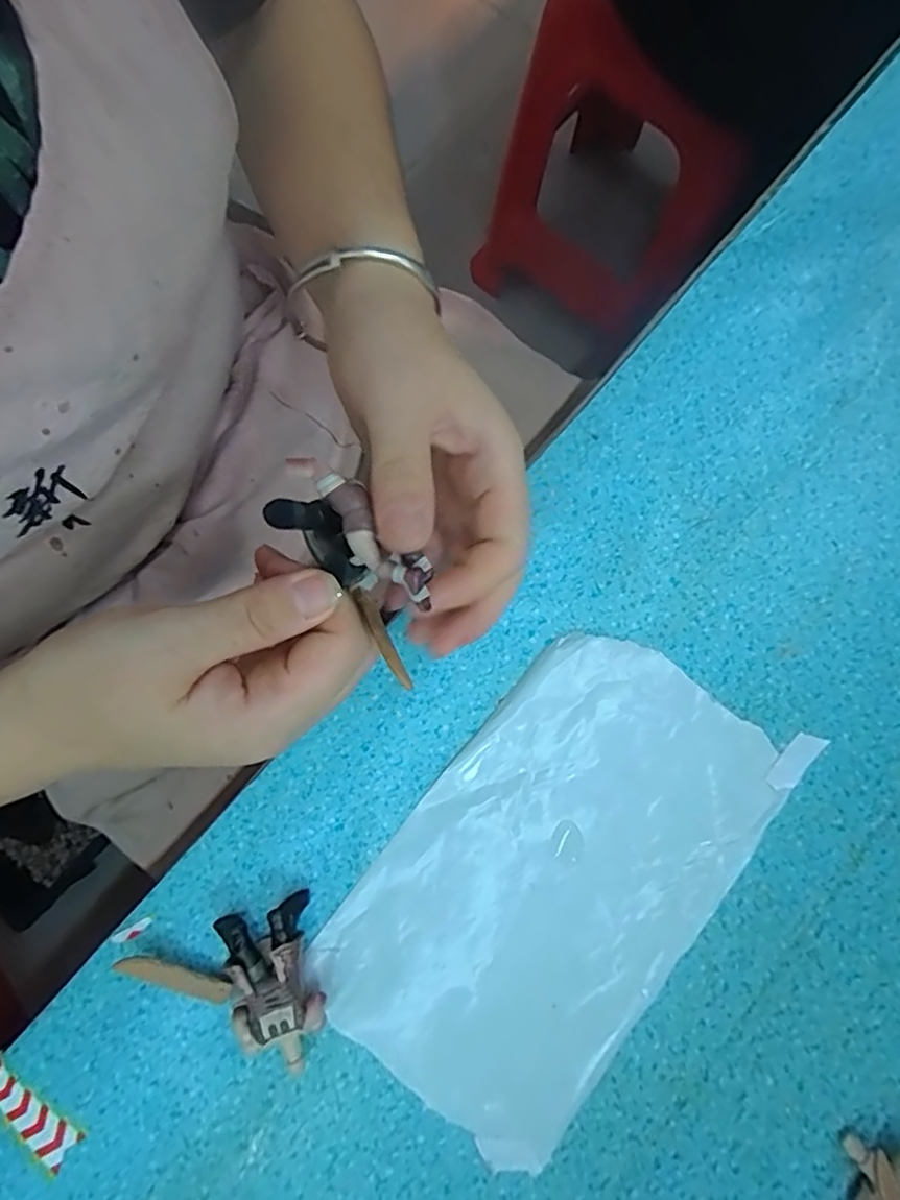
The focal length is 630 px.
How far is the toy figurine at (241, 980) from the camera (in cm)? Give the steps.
Edge pixels: (114, 970), (303, 970)
True size ≈ 7.4 cm
Apparent size = 303 - 114 = 189 px
Distance = focal length × true size / apparent size = 630 × 7.4 / 189 = 24.7 cm
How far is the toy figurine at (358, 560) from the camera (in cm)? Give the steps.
Edge pixels: (265, 507), (413, 686)
True size ≈ 7.8 cm
Apparent size = √((413 - 265)² + (686 - 507)²) = 232 px
Distance = focal length × true size / apparent size = 630 × 7.8 / 232 = 21.2 cm
